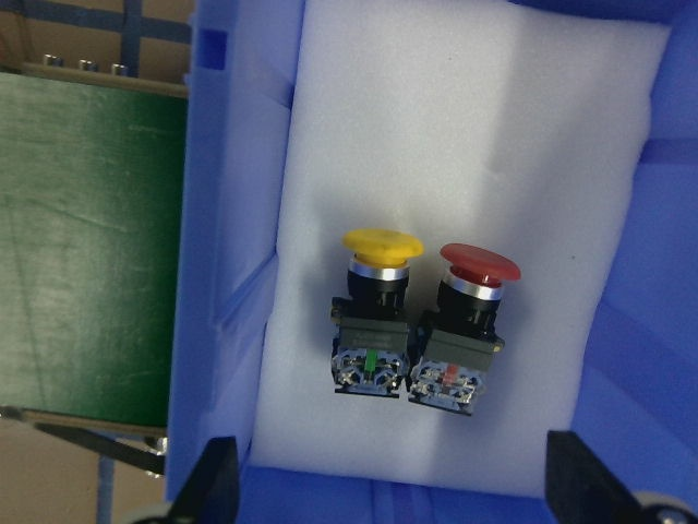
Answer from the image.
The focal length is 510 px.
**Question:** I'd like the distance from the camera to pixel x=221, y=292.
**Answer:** 16 cm or so.

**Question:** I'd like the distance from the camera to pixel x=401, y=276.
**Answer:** 23 cm or so.

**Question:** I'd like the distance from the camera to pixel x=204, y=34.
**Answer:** 14 cm or so.

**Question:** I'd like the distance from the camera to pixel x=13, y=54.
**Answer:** 27 cm or so.

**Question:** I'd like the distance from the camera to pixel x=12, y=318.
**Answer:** 23 cm or so.

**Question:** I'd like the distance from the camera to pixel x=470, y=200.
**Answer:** 25 cm or so.

